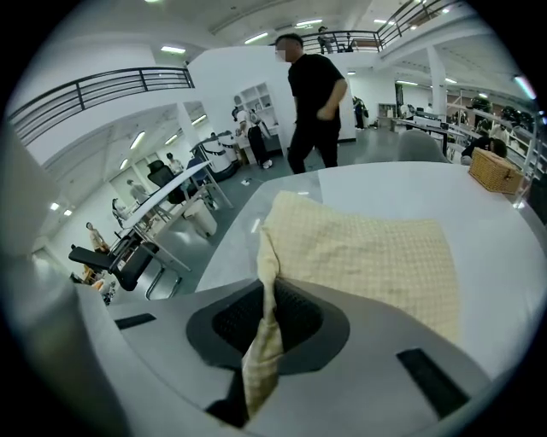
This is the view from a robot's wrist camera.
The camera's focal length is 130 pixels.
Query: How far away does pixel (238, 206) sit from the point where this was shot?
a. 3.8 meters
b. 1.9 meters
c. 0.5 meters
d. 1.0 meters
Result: b.
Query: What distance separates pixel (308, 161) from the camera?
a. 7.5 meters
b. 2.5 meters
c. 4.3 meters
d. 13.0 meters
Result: b.
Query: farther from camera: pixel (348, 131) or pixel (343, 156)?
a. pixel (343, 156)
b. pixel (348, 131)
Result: b.
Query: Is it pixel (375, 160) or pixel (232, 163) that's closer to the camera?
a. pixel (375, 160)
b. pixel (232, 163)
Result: a.
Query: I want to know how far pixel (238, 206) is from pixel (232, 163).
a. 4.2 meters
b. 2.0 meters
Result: b.
